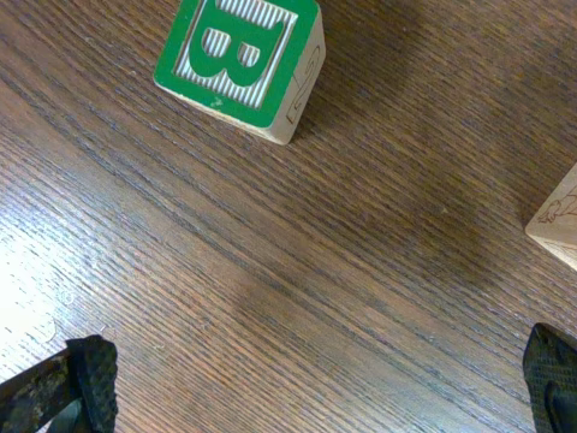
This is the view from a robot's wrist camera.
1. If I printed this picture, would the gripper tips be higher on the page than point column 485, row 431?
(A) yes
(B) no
A
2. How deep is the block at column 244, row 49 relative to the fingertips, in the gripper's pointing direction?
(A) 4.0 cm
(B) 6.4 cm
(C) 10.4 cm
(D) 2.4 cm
D
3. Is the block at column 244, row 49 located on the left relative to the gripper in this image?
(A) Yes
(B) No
A
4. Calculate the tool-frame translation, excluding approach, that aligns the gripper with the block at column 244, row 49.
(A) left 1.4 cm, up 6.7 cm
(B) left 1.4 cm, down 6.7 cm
A
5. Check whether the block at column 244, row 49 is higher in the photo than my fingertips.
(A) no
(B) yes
B
